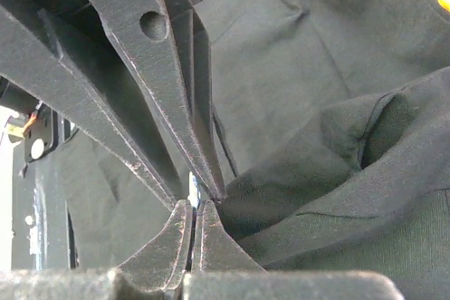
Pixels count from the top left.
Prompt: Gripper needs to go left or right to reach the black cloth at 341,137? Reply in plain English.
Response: I'd say right.

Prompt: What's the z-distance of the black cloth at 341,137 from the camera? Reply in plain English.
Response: Estimated at 19.3 centimeters.

